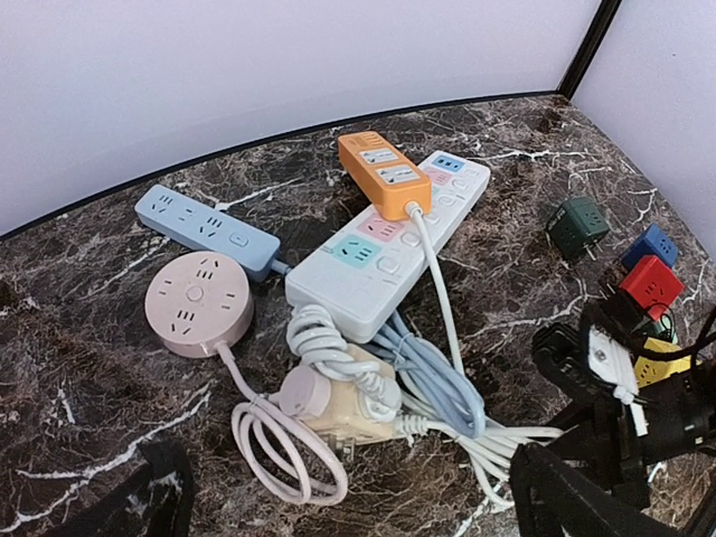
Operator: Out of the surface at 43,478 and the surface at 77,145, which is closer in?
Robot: Closer: the surface at 43,478
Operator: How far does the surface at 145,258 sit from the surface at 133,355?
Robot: 11.0 cm or so.
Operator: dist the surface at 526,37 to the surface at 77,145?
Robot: ~73.9 cm
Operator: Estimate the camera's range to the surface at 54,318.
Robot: Looks like 32.5 cm.
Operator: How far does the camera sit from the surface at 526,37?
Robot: Maybe 56.7 cm.
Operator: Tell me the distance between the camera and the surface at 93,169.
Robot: 40.3 cm or so.
